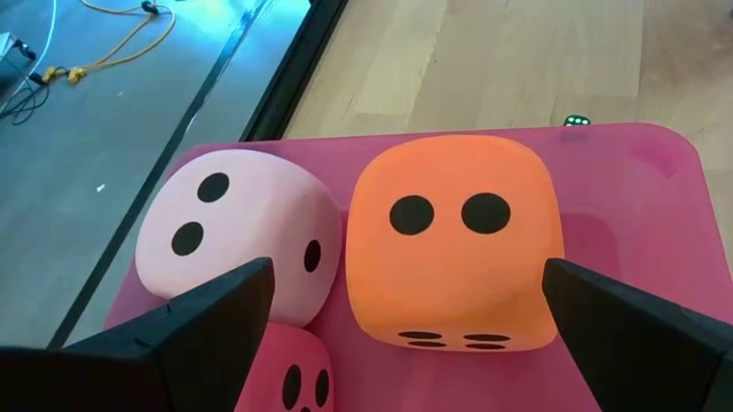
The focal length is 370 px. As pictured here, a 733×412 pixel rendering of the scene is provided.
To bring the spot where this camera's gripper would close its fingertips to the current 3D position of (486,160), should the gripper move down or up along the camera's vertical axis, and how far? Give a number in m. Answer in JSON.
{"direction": "up", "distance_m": 0.040}

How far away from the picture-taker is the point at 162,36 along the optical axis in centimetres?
192.5

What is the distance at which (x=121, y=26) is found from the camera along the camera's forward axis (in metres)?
2.066

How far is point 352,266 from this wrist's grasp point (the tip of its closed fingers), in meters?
0.037

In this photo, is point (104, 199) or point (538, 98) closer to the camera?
point (538, 98)

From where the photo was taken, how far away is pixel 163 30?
1944mm

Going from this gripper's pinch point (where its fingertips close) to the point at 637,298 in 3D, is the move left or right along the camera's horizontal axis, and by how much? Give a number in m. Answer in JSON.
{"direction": "right", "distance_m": 0.047}

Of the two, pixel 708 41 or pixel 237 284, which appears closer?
pixel 237 284

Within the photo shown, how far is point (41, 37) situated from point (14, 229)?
133.4 centimetres

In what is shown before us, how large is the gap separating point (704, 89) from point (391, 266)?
0.248 meters

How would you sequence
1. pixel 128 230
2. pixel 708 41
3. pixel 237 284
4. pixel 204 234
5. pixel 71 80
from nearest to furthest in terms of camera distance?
pixel 237 284
pixel 204 234
pixel 708 41
pixel 128 230
pixel 71 80

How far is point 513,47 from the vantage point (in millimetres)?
293

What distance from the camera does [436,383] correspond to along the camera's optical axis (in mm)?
196

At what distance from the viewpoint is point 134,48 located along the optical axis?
1.933m

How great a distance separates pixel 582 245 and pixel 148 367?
0.209 m

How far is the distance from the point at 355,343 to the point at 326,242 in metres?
0.062

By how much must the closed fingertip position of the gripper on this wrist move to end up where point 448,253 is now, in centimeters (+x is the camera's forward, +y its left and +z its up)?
(2.4, -1.8, 0.3)

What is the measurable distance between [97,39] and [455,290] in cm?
268.4

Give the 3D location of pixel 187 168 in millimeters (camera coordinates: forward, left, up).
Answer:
(191, 95, 21)

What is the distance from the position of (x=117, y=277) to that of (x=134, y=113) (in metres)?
0.818

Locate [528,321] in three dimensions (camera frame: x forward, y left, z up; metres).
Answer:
(0.125, -0.054, -0.038)

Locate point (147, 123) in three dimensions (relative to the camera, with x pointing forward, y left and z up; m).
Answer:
(1.650, 0.998, 0.388)

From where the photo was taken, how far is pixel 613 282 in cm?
8.7

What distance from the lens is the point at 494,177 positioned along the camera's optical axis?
0.159 metres

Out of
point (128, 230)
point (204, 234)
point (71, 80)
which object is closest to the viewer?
point (204, 234)

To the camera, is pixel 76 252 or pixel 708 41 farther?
pixel 76 252

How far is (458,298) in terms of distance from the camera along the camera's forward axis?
0.127 metres
